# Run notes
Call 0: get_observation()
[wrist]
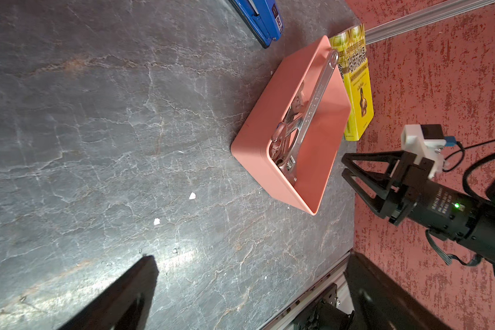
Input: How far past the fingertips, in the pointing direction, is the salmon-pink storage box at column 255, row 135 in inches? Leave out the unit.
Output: 7.3
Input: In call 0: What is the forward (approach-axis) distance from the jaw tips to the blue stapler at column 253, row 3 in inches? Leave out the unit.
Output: 11.7
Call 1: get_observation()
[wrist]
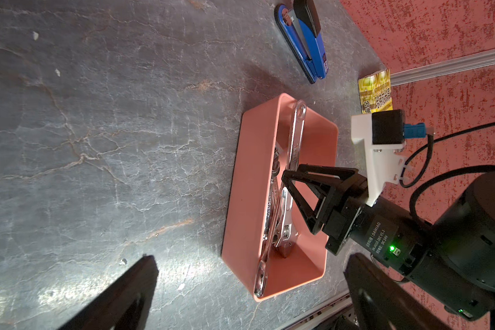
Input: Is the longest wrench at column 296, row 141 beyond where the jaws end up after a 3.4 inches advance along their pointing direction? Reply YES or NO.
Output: YES
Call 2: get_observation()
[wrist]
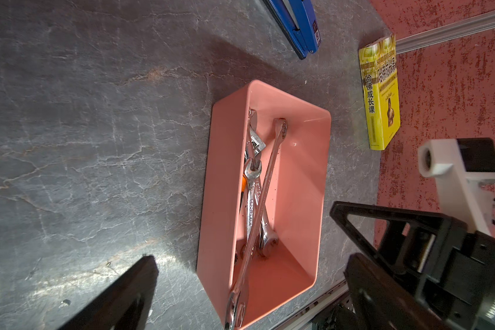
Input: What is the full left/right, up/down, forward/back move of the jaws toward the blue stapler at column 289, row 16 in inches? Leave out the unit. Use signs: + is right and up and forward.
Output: 2.4, 5.0, 12.7
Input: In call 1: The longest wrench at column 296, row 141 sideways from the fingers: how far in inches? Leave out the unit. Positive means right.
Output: 2.4
